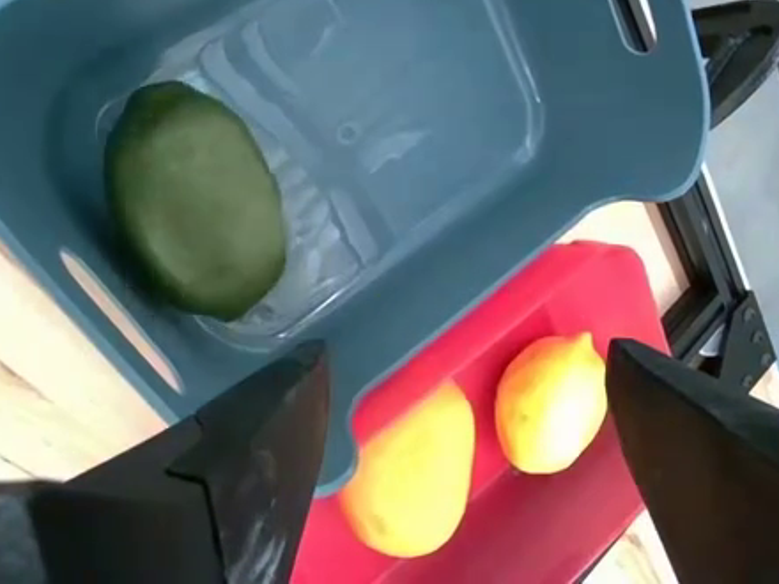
If we only count the gripper's forward direction, how far is the teal basket seen at [586, 144] from the fingertips?
1: 22.4cm 2: 15.2cm 3: 10.4cm 4: 32.9cm
Answer: 2
What move in the plane perpendicular to the gripper's axis makes the tool tip face the teal basket seen at [586, 144] head-on?
1: 6.1cm to the left, 1.9cm up 2: 6.1cm to the right, 1.9cm up
Answer: 2
